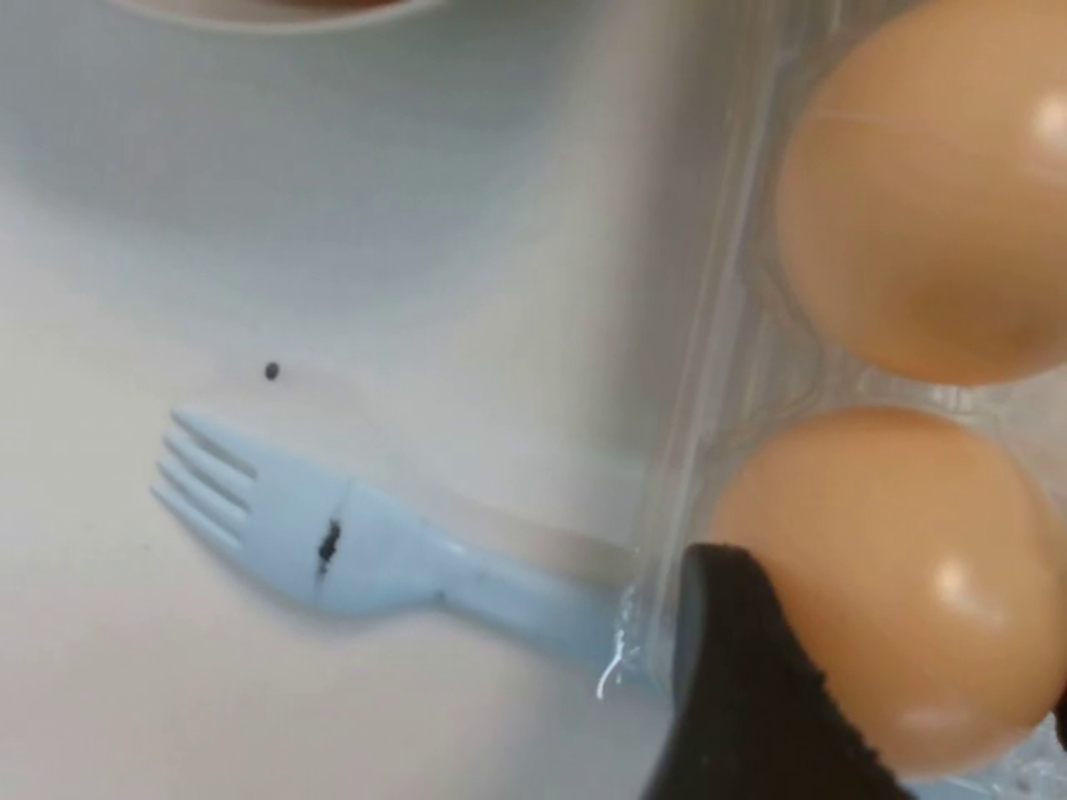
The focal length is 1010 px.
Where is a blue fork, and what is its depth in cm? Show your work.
Pixel: (330, 542)
Endpoints: (161, 470), (609, 661)
Apparent size = √((609 − 161)² + (661 − 470)²) = 487 px
Physical size ≈ 9.2 cm
Depth = focal length × physical size ÷ apparent size = 1010 × 9.2 ÷ 487 = 19.1 cm
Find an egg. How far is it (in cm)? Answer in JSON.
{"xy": [909, 549], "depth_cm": 11.2}
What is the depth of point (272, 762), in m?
0.206
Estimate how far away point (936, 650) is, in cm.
10.9
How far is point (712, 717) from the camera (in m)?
0.076
